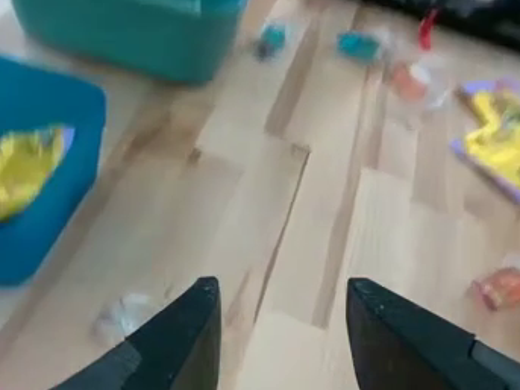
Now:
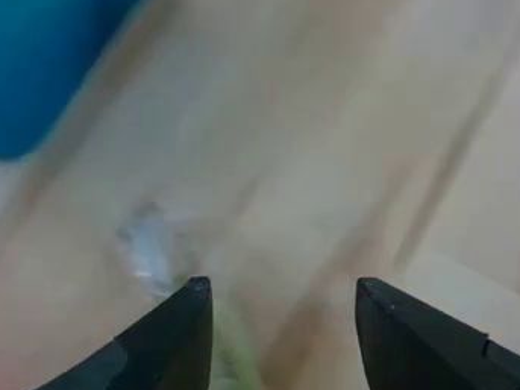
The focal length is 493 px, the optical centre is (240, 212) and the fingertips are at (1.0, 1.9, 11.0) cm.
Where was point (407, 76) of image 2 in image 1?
[241, 226]
